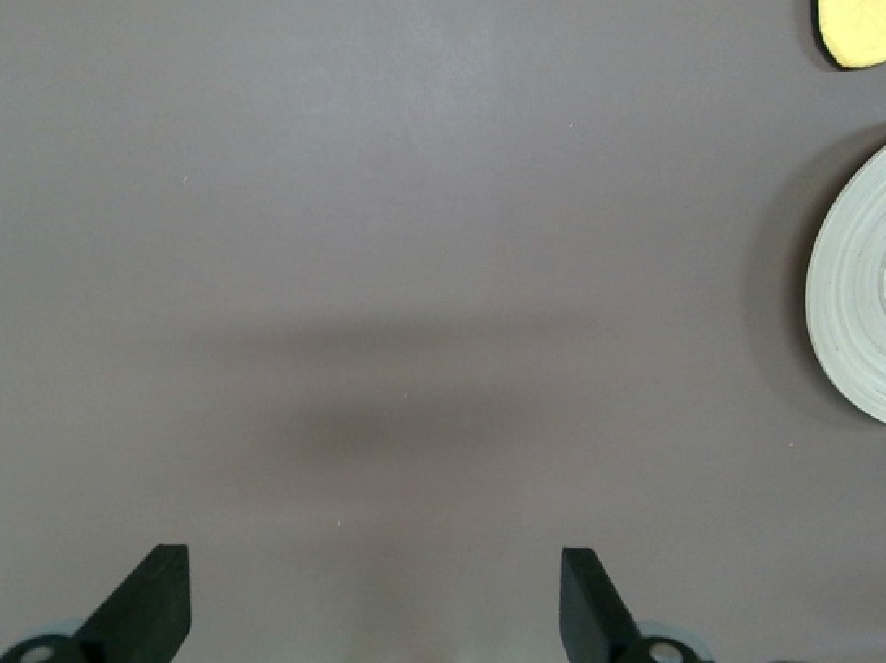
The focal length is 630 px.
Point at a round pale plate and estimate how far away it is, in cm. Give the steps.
Pixel: (870, 277)
Edges: (868, 161), (868, 413)
Size in pixels = 413 - 161 = 252 px
Physical size ~ 23.7 cm
Depth = focal length * physical size / size in pixels = 630 * 23.7 / 252 = 59.2 cm
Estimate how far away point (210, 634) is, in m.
0.656
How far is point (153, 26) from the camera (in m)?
0.528
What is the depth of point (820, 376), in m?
0.610
